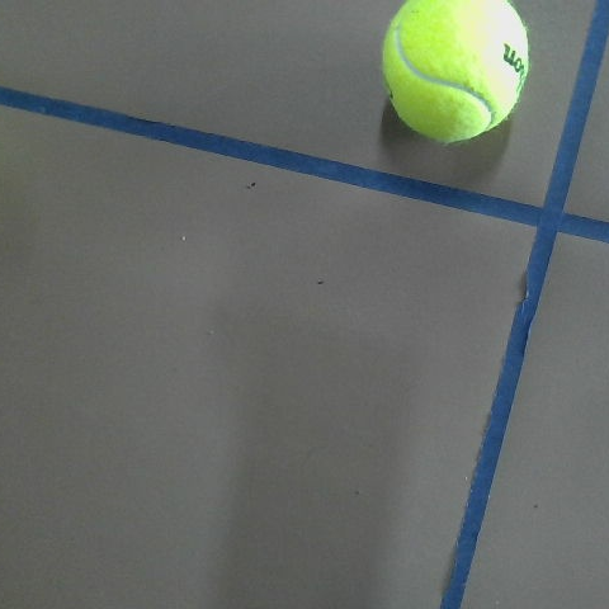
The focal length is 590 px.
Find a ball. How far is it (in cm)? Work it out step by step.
Pixel: (456, 53)
Endpoints: (383, 71), (527, 71)
Size in the image = 527 - 383 = 144 px
Actual size ≈ 6.3 cm
Distance from the camera = focal length * actual size / size in the image = 590 * 6.3 / 144 = 25.8 cm
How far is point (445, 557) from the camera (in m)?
0.31
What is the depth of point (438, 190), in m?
0.31
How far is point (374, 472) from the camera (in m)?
0.32
